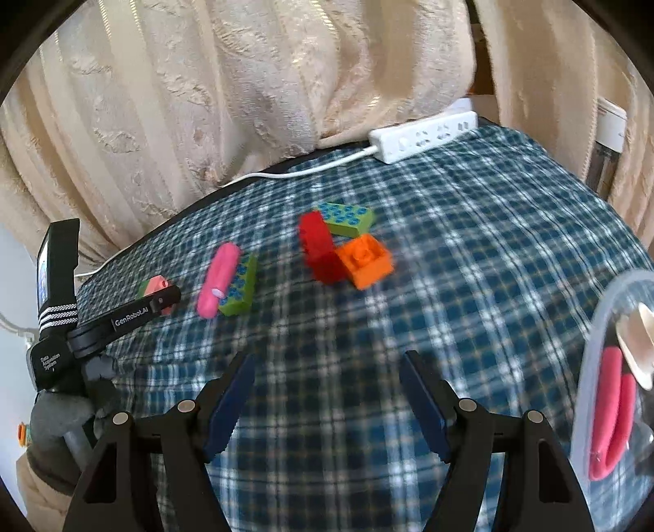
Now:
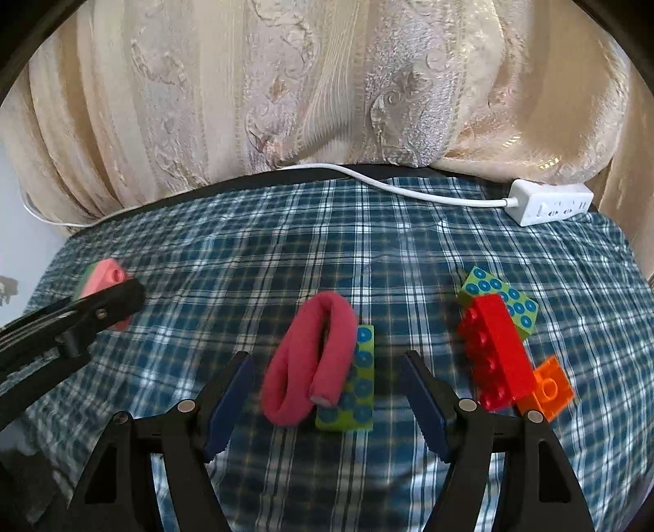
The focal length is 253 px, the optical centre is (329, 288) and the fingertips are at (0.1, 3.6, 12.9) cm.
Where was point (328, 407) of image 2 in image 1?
[223, 297]
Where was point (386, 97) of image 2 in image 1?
[259, 117]
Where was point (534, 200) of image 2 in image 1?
[386, 140]
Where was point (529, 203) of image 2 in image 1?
[382, 144]
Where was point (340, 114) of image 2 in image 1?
[240, 139]
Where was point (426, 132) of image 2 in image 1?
[294, 129]
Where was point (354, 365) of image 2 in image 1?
[237, 274]
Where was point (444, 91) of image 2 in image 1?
[290, 98]
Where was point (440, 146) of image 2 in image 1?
[310, 133]
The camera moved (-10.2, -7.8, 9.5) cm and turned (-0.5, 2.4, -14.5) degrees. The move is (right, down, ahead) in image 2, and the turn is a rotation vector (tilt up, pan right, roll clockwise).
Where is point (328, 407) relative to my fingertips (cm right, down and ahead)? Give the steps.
Match in image 1: (223, 297)
Lens distortion: too large to triangulate
Estimated depth: about 11.5 cm
Right of the camera: about 0.0 cm
Down from the camera: about 5.9 cm
From the fingertips = (right, down, depth) - fingertips = (0.0, 5.9, 11.5) - (0.1, 3.6, 12.9) = (-0.1, 2.3, -1.4) cm
Between the fingers? no
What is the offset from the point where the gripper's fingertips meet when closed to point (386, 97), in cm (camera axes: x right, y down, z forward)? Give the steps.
Match in image 1: (259, 117)
Lens distortion: too large to triangulate
Estimated depth: about 18.9 cm
Right of the camera: about 5.6 cm
Down from the camera: about -18.5 cm
From the fingertips = (right, down, depth) - fingertips = (5.6, -18.5, 18.9) - (0.1, 3.6, 12.9) = (5.5, -22.1, 6.0) cm
Between the fingers? no
